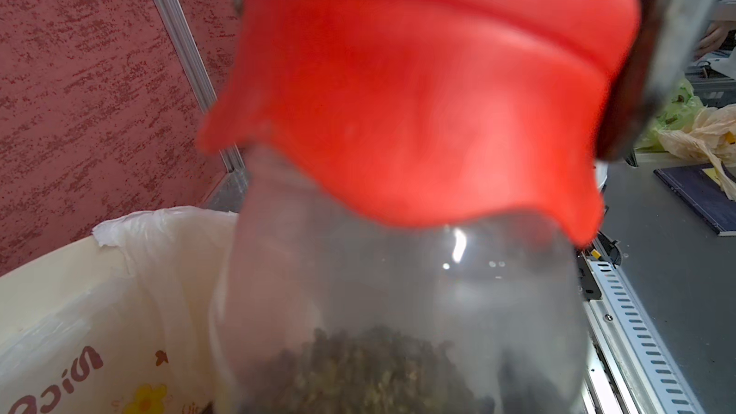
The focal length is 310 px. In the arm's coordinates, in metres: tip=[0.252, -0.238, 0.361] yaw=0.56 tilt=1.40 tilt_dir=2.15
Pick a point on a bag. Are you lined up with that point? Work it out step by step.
Bag: pixel (162, 272)
Going straight down, the gripper lands: below the picture
Gap right in the picture ~ -0.192 m
Gap up in the picture ~ 0.119 m
Picture right, in the arm's axes = (cos(yaw), sin(yaw)) = (cos(0.56), sin(0.56)) = (0.847, 0.531)
Picture up, in the arm's axes = (-sin(yaw), cos(yaw)) = (-0.531, 0.847)
Move = gap right * picture right + gap up * picture up = -0.192 * (0.847, 0.531) + 0.119 * (-0.531, 0.847) = (-0.226, -0.001) m
New position = tip + move = (0.252, -0.238) + (-0.226, -0.001) = (0.026, -0.239) m
Distance to move = sqrt((-0.226)**2 + (-0.001)**2) = 0.226 m
Lined up (within 0.02 m)? 0.226 >= 0.02, so no
